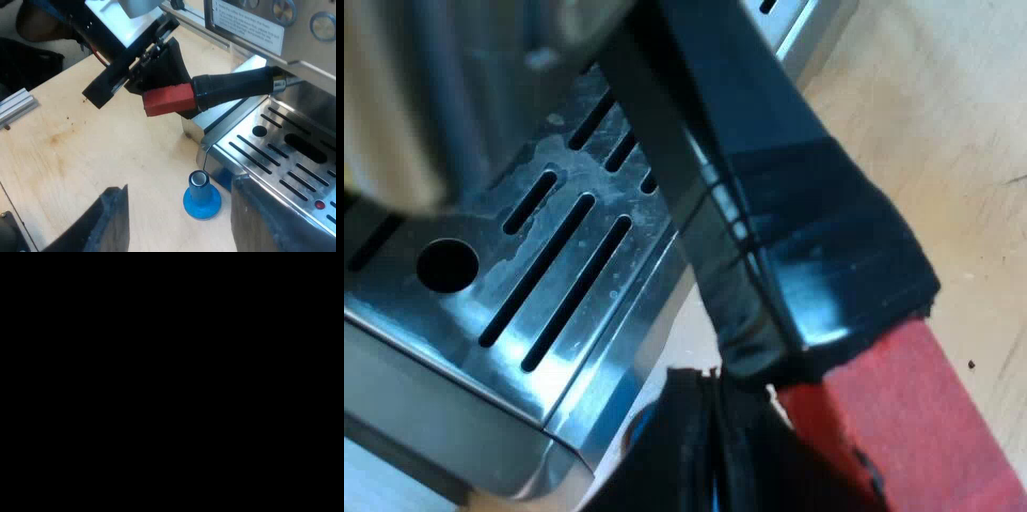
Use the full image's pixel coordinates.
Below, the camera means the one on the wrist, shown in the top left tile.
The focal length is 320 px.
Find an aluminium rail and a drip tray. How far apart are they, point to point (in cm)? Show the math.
Aluminium rail: pixel (16, 108), depth ≈ 56.6 cm
Drip tray: pixel (278, 157), depth ≈ 39.7 cm
Difference in the image plane ≈ 41.1 cm
Depth difference = 56.6 − 39.7 = 16.9 cm
Distance = √(difference in the image plane² + depth difference²) = √(41.1² + 16.9²) = 44.4 cm
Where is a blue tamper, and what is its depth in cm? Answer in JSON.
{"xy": [201, 198], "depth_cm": 39.7}
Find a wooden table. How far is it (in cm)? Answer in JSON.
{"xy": [79, 157], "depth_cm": 50.8}
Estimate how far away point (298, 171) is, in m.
0.382
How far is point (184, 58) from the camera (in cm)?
61.7
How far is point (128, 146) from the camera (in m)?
0.509
